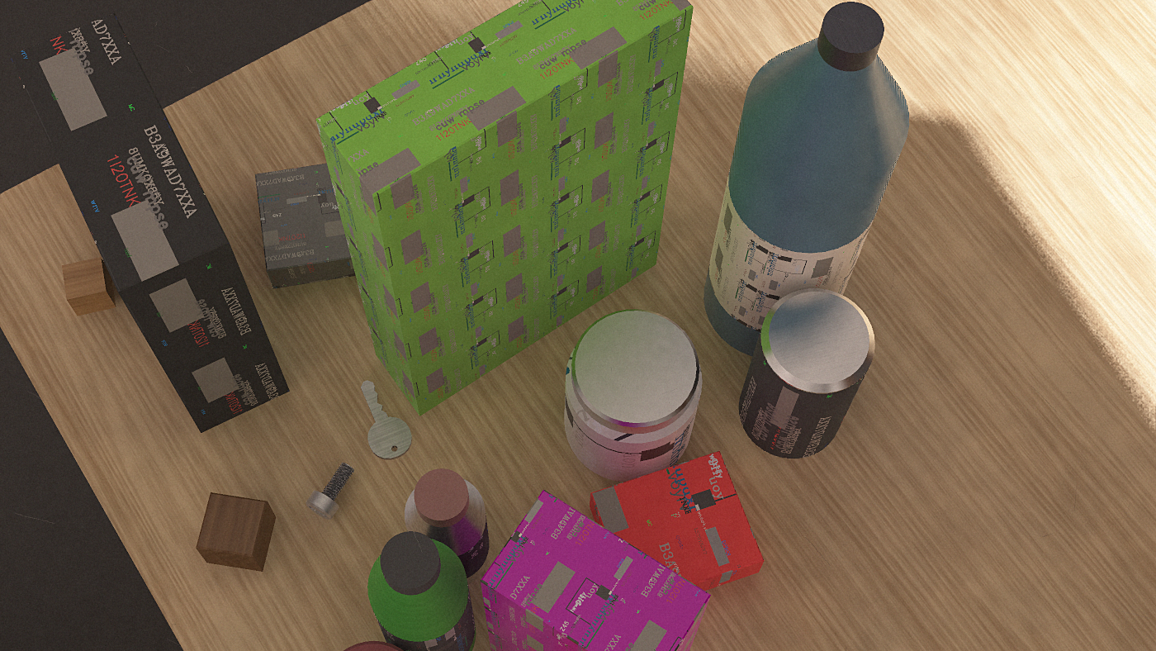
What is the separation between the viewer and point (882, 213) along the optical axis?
3.496 ft

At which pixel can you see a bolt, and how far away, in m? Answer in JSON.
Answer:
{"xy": [330, 492], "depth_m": 0.963}

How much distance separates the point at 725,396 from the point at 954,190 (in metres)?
0.226

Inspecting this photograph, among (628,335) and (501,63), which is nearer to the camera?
(501,63)

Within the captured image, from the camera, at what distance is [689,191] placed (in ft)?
3.510

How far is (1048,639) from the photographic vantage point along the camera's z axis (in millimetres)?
948

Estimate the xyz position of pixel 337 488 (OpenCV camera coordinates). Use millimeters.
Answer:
(-149, 101, 965)

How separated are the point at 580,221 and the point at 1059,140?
39.0cm

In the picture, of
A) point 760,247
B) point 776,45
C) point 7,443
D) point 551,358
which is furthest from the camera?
point 7,443

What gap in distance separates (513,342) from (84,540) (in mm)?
826

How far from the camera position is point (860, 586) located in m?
0.959

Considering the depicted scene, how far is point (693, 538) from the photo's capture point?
94.0 centimetres

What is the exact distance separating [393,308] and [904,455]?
352 mm

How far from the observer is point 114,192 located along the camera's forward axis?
0.821 meters

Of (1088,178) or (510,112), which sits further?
(1088,178)

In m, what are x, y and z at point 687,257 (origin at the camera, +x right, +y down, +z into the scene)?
(0.074, -0.046, 1.049)

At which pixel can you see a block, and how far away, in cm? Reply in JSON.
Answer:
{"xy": [88, 286], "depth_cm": 100.4}

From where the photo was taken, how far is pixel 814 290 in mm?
907

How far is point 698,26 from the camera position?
1.126 m
